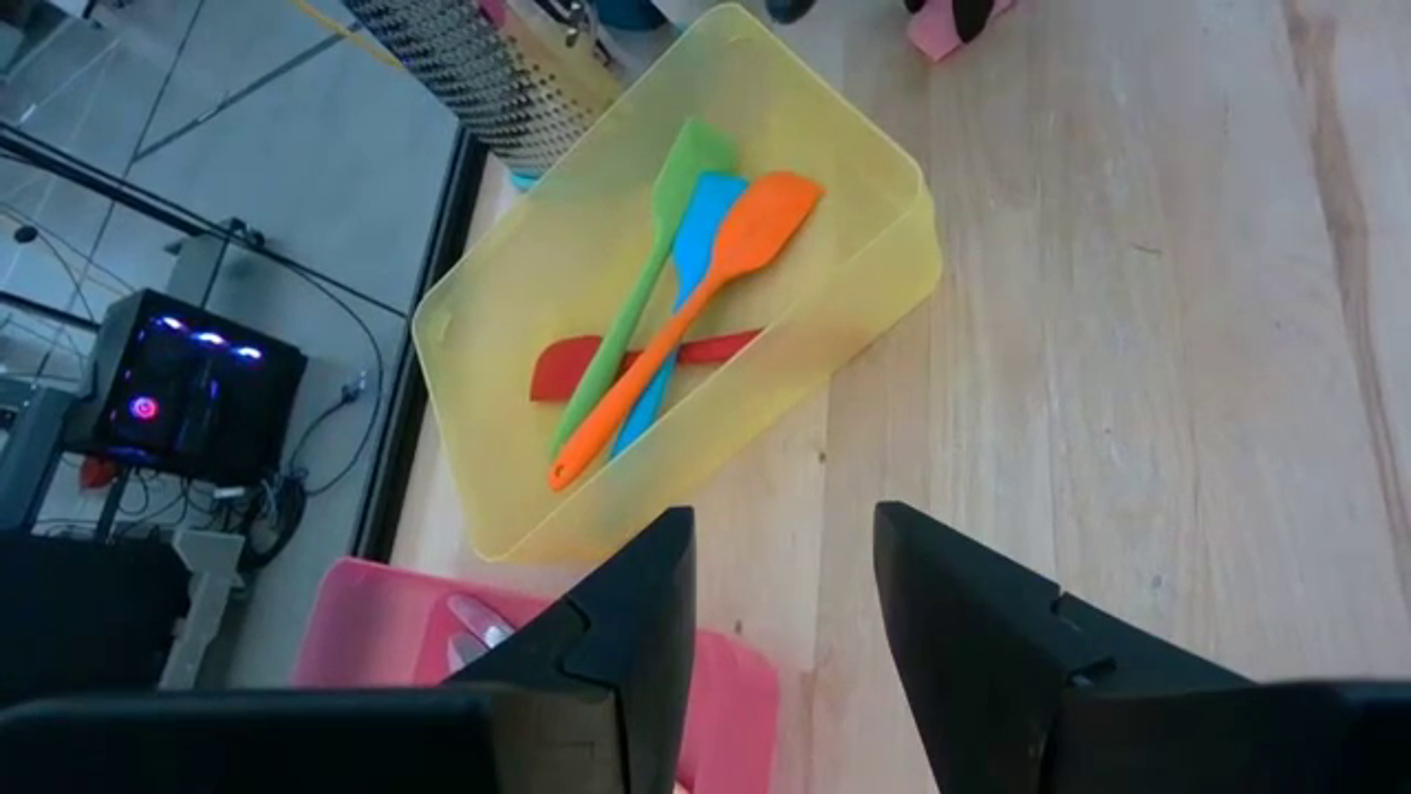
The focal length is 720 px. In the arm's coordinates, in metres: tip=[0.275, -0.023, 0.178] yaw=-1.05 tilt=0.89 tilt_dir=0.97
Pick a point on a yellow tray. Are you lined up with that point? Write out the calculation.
Yellow tray: pixel (885, 263)
Spot straight below the gripper: (986, 643)
Error right in the image ≈ -0.009 m
Error up in the image ≈ 0.138 m
Image right, in the arm's axes = (cos(yaw), sin(yaw)) = (cos(-1.05), sin(-1.05)) = (0.498, -0.867)
Image up, in the arm's axes = (-sin(yaw), cos(yaw)) = (0.867, 0.498)
Move = error right × image right + error up × image up = -0.009 × (0.498, -0.867) + 0.138 × (0.867, 0.498) = (0.115, 0.077) m
New position = tip + move = (0.275, -0.023) + (0.115, 0.077) = (0.390, 0.054) m
Length of the move = √(0.115² + 0.077²) = 0.138 m
Lined up (within 0.02 m)? 0.138 ≥ 0.02, so no
